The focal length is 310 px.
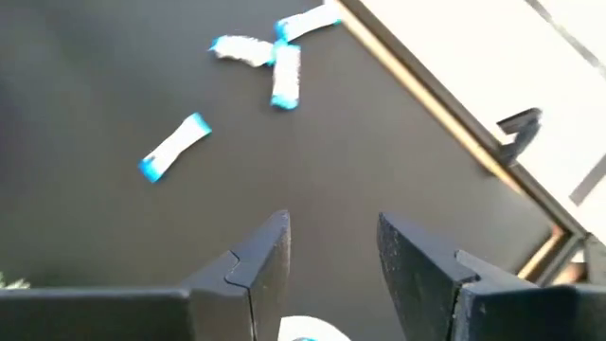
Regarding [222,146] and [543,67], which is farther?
[543,67]

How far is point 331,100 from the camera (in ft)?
1.45

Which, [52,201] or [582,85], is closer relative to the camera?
[52,201]

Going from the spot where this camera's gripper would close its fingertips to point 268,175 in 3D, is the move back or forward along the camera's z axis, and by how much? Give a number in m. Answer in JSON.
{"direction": "forward", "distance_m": 0.307}

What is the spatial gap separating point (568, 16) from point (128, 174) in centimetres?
207.9

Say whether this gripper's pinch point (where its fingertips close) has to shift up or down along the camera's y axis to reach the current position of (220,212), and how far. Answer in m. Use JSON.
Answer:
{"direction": "down", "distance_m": 0.037}

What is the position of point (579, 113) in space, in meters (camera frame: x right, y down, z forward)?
(1.298, -0.277, 1.459)

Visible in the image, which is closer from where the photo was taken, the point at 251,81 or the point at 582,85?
the point at 251,81

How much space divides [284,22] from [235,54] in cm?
8.5

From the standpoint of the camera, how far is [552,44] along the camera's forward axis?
1.51 metres

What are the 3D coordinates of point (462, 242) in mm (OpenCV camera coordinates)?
(212, 100, 423)

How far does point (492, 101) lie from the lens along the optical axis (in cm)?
142.6

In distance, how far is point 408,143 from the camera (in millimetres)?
442

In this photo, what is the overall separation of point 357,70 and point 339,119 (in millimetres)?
82

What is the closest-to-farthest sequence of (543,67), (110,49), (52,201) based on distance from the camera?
(52,201) → (110,49) → (543,67)

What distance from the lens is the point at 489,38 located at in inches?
58.21

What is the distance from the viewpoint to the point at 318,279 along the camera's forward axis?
0.40m

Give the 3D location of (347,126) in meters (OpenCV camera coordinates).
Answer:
(0.055, -0.063, 0.437)

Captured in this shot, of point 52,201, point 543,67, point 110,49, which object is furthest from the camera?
point 543,67

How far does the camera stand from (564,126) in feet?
4.73

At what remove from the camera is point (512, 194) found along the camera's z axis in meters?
0.44

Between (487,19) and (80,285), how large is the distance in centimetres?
184.0

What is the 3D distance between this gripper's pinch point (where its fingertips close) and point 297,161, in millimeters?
316

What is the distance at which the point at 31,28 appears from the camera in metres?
0.41

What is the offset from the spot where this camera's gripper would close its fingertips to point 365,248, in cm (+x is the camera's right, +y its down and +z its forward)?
(6.6, 8.6, 30.3)

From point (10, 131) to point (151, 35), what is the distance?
218mm

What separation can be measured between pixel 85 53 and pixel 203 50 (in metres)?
0.16
